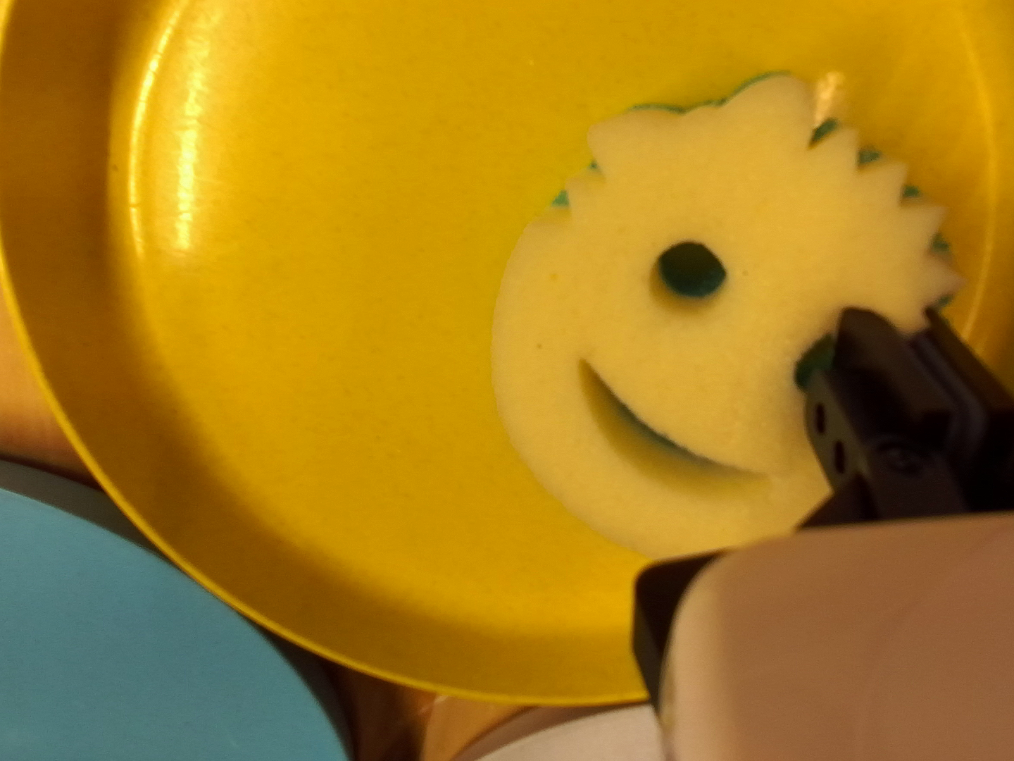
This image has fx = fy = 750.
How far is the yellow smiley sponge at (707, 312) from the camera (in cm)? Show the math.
Real size ≈ 10.0 cm
Edge pixels: (577, 516), (831, 121)
Size in the image = √((831 − 577)² + (516 − 121)²) = 470 px
Depth = focal length × real size ÷ size in the image = 750 × 10.0 ÷ 470 = 16.0 cm
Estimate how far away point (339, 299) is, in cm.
19.4
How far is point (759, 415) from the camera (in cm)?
15.7
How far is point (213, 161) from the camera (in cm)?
17.9
